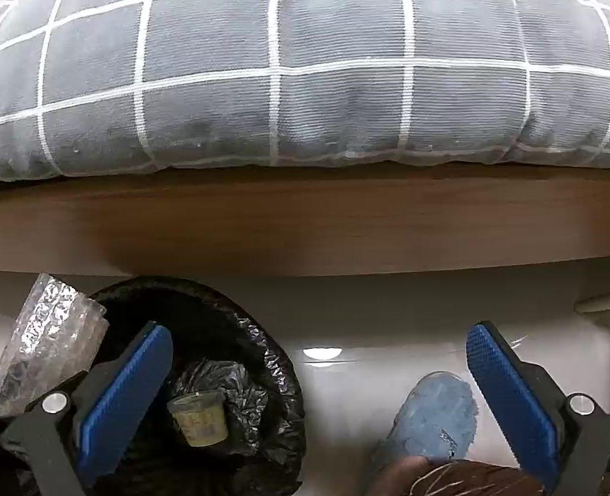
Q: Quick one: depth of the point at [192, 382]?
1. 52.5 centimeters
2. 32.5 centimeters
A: 1. 52.5 centimeters
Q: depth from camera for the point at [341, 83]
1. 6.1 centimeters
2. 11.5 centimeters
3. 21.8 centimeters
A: 2. 11.5 centimeters
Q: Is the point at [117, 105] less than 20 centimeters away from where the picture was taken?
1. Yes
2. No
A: 1. Yes
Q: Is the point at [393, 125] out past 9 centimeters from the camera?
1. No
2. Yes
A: 2. Yes
